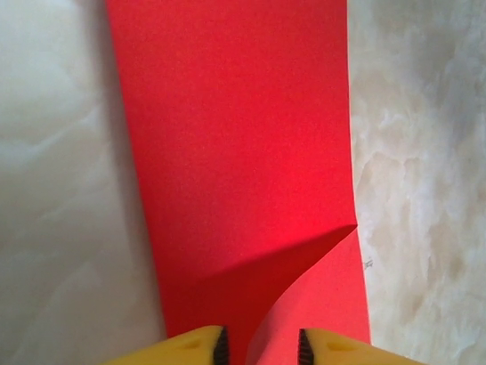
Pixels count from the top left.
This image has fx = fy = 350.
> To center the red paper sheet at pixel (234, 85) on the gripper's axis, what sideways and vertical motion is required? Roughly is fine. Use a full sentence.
The sideways and vertical offset from the gripper's axis to the red paper sheet at pixel (234, 85) is 1 cm to the left and 6 cm up.
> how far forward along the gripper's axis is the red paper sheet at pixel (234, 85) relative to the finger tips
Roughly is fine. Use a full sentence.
The forward offset of the red paper sheet at pixel (234, 85) from the gripper's fingertips along the approach axis is 5 cm.
